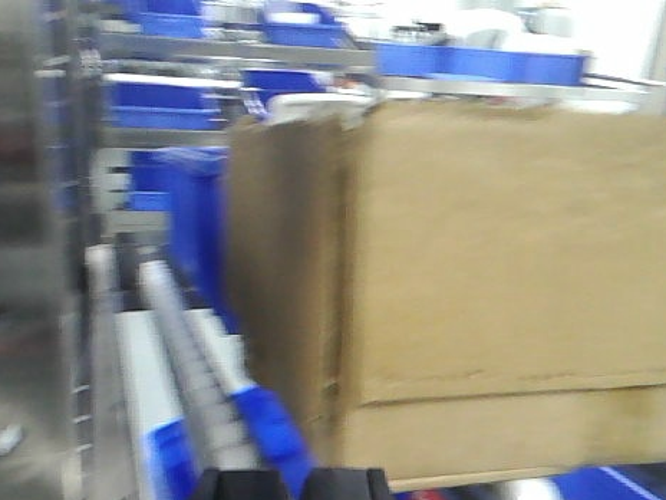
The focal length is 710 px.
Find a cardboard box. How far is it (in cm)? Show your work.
Position in the image: (478, 293)
Edge pixels: (490, 109), (490, 479)
Size in the image = 479 - 109 = 370 px
Physical size: about 18.2 cm
Distance from the camera = focal length * physical size / size in the image = 710 * 18.2 / 370 = 34.9 cm
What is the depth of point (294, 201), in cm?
36.9
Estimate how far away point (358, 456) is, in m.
0.337
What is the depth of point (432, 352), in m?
0.333
